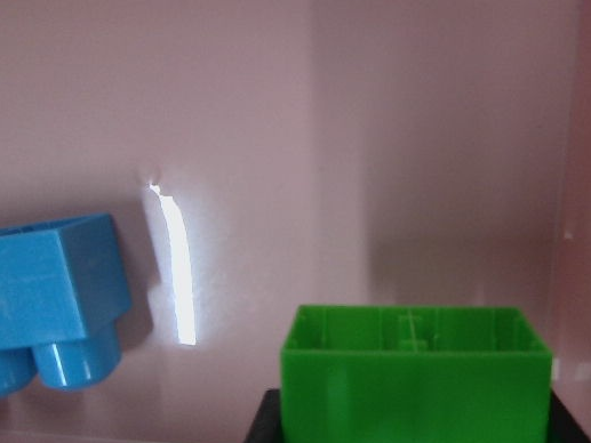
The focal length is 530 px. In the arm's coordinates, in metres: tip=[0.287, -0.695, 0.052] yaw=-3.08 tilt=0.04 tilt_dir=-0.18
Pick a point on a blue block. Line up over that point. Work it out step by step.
Blue block: at (63, 287)
Spot straight below the gripper: (407, 414)
Error right in the picture ≈ -0.110 m
Error up in the picture ≈ 0.038 m
Picture right, in the arm's axes = (cos(yaw), sin(yaw)) = (cos(-3.08), sin(-3.08)) = (-0.998, -0.062)
Picture up, in the arm's axes = (-sin(yaw), cos(yaw)) = (0.062, -0.998)
Move = error right × picture right + error up × picture up = -0.110 × (-0.998, -0.062) + 0.038 × (0.062, -0.998) = (0.112, -0.031) m
New position = tip + move = (0.287, -0.695) + (0.112, -0.031) = (0.399, -0.726) m
Length of the move = √(0.112² + (-0.031)²) = 0.116 m
Lined up before the move (within 0.02 m)? 0.116 ≥ 0.02, so no
